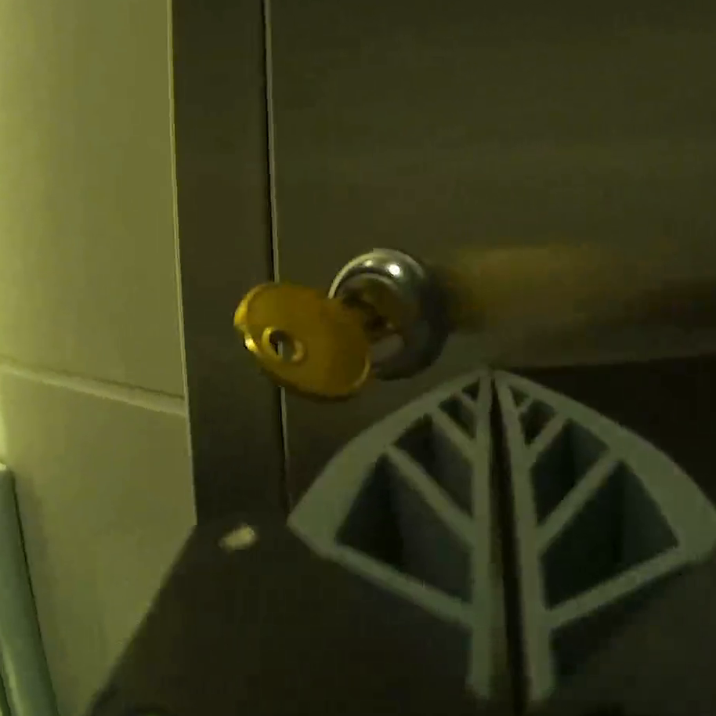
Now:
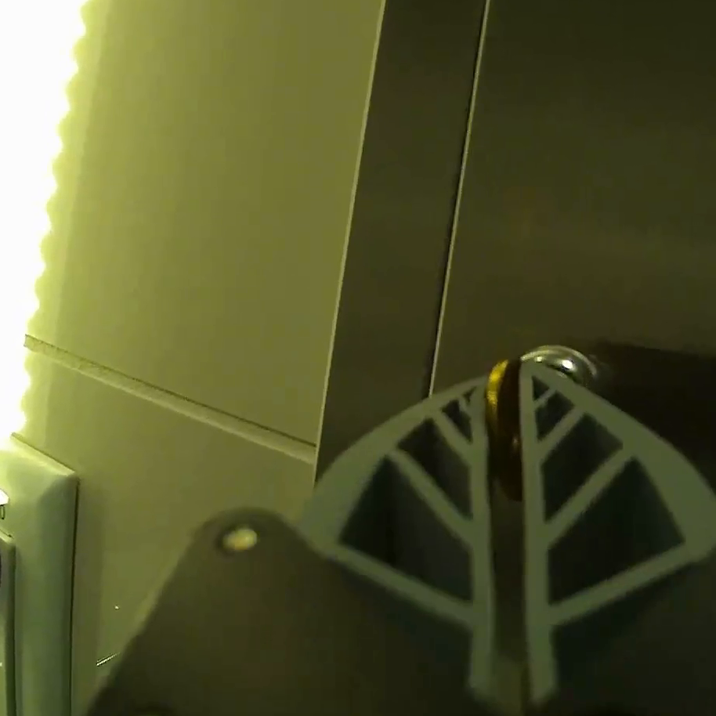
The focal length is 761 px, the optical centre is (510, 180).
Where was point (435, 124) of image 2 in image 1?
[232, 65]
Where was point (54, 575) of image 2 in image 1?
[11, 570]
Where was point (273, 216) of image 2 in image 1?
[119, 188]
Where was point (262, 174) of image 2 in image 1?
[103, 148]
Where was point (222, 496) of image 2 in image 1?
[125, 469]
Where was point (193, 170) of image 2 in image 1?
[48, 157]
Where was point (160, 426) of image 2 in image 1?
[65, 411]
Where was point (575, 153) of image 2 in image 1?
[357, 69]
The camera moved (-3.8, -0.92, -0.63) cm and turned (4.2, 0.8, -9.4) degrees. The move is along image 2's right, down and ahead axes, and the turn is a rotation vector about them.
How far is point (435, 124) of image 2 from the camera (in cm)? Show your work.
Same point in image 1: (232, 65)
Lens distortion: small
Corrected for the turn = (232, 65) rotated by (-4.2, -0.8, 9.4) degrees = (241, 77)
Parallax in x = 241 - 435 = -194 px
Pixels from centre = 241 - 510 = -269 px
Depth = (focal length · move right - pixels from centre · move ahead) / parallax = (761 · (-3.8) - (-269) · (-0.63)) / (-194) = (-2891.8 - 169.47) / (-194) = -3061.27 / (-194) = 15.8 cm
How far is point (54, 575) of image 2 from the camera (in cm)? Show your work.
Same point in image 1: (11, 570)
Lens distortion: too large to triangulate
Depth by eye ≈ 19.6 cm
